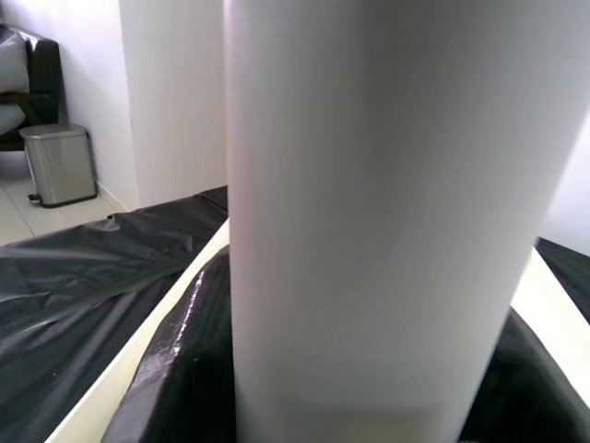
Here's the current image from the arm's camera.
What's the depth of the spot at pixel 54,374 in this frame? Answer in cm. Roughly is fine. 27 cm
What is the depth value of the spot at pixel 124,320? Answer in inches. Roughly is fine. 13 in
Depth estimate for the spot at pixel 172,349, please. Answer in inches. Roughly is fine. 2 in
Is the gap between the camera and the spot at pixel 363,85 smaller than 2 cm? No
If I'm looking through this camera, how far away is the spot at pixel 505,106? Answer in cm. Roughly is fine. 4 cm
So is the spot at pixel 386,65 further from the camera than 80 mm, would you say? No
